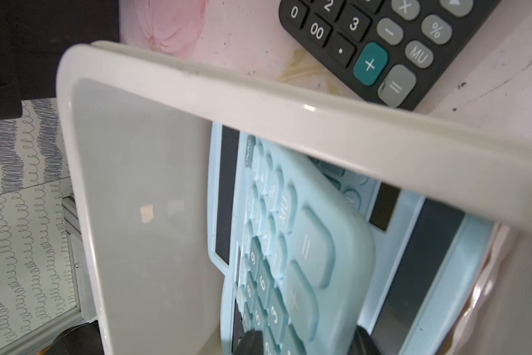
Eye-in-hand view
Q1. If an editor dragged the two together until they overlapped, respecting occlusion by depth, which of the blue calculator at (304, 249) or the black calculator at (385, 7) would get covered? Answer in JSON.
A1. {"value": "the black calculator"}

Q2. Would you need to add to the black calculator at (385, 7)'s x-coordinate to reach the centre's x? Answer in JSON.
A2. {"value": "no"}

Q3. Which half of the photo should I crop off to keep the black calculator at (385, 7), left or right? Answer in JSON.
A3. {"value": "left"}

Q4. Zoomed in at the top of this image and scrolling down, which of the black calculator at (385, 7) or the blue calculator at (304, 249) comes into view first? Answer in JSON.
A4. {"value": "the black calculator"}

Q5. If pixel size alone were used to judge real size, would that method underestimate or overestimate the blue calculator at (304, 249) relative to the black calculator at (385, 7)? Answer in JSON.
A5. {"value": "overestimate"}

